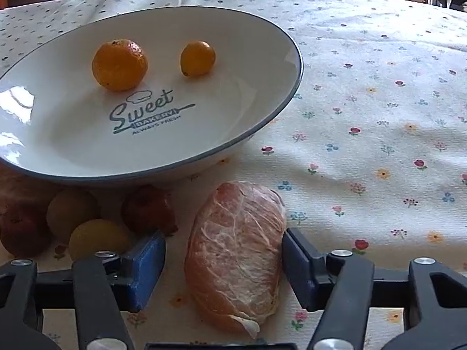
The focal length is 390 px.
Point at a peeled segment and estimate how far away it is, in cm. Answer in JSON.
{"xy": [234, 245], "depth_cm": 13.9}
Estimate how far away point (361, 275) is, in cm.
8.3
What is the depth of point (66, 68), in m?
0.283
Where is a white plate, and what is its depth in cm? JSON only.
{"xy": [47, 117], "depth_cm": 25.1}
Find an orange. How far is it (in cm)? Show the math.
Position in the image: (119, 63)
Edge pixels: (107, 89), (131, 41)
Apparent size = √((131 − 107)² + (89 − 41)²) = 54 px
True size ≈ 3.8 cm
Depth = focal length × true size ÷ apparent size = 390 × 3.8 ÷ 54 = 27.4 cm
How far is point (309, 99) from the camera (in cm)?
25.9
